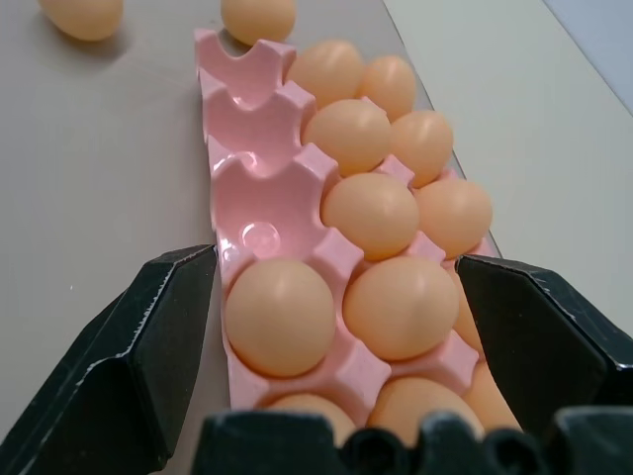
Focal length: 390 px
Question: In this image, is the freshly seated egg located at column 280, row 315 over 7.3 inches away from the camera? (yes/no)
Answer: no

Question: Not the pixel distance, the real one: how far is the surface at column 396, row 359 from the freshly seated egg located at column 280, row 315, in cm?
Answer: 5.3

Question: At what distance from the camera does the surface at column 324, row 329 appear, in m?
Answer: 0.129

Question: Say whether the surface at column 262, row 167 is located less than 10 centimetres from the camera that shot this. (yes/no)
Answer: no

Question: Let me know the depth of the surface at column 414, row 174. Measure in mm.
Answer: 202

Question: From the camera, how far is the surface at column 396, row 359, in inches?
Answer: 5.8

